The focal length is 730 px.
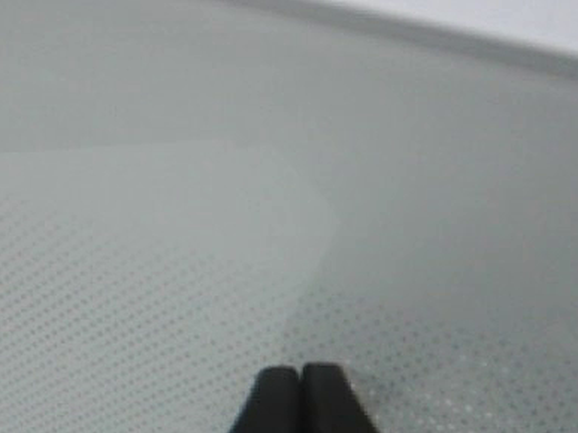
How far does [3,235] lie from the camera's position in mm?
140

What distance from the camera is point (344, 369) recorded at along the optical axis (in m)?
0.128

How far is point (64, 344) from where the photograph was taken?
0.144 m

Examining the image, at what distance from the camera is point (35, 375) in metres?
0.149

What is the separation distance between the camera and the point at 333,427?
0.094m
